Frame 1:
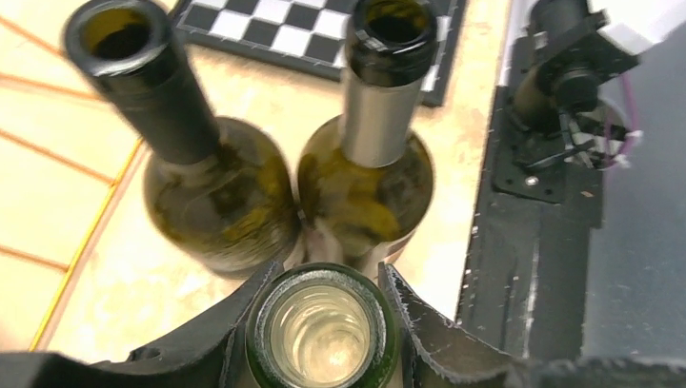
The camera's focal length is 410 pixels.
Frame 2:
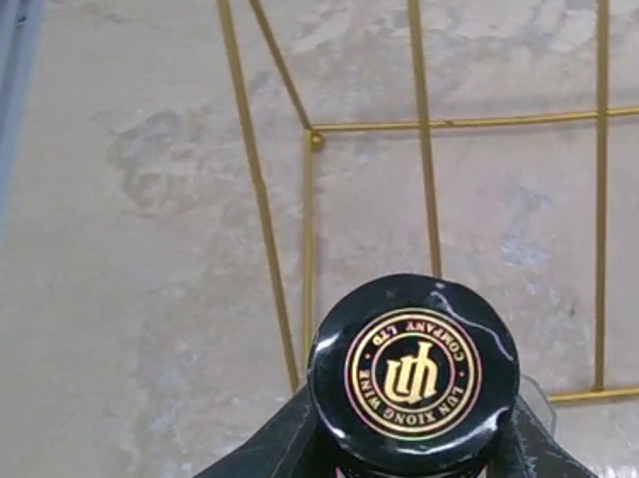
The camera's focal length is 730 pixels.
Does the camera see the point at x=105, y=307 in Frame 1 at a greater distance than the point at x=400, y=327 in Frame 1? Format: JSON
{"result": true}
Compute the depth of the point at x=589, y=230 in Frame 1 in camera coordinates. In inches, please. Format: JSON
{"result_in": 15.5}
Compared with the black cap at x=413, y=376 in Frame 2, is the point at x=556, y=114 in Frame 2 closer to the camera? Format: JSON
{"result": false}
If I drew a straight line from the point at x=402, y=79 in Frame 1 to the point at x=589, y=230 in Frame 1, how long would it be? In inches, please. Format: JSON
{"result_in": 14.1}
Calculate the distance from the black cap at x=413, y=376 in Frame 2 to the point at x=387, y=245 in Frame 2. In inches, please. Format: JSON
{"result_in": 14.9}
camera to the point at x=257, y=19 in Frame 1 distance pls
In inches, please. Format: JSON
{"result_in": 18.2}
